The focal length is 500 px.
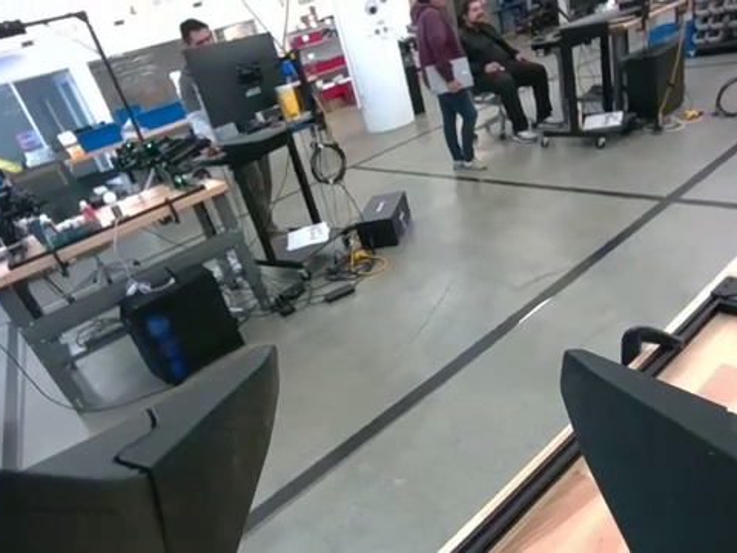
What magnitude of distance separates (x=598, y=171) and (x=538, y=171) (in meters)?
0.479

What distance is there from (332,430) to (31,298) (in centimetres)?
174.9

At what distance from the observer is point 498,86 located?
4.399 meters

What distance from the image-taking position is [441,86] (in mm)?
3935

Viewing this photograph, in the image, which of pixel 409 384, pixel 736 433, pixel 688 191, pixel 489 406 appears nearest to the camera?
pixel 736 433

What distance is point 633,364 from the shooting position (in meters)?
0.718

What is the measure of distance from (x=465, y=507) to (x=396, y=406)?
58.5 cm

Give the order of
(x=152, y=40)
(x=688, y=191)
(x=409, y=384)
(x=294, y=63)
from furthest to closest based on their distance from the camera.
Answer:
(x=152, y=40) > (x=294, y=63) > (x=688, y=191) > (x=409, y=384)

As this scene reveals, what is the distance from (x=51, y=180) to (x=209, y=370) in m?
1.664

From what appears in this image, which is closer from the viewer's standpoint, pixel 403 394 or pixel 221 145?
pixel 403 394

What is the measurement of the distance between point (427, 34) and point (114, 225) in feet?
8.640

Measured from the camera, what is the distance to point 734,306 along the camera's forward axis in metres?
0.756

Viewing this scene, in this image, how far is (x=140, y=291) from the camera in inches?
106.36

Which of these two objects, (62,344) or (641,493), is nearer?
(641,493)

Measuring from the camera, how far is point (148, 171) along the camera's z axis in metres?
3.278

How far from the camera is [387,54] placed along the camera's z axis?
5.790 meters

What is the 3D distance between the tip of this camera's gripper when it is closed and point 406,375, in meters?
2.206

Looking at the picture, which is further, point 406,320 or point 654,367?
point 406,320

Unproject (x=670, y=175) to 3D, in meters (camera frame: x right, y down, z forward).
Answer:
(2.013, -0.671, 3.268)

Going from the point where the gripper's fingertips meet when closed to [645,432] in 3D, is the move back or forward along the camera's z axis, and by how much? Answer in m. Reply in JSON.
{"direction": "back", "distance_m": 0.032}

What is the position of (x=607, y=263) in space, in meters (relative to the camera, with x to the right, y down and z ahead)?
(1.254, -0.068, 2.584)

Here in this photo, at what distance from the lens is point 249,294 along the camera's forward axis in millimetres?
3316

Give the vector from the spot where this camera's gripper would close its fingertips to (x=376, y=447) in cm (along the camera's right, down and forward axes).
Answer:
(2.1, 64.5, 181.4)

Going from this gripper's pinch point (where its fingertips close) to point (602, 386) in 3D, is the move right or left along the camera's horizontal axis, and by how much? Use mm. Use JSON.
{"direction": "right", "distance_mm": 31}

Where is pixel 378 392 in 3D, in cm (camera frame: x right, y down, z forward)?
(4.5, 51.6, 221.1)

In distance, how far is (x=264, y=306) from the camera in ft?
10.650

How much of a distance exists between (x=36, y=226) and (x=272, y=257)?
1.432 meters
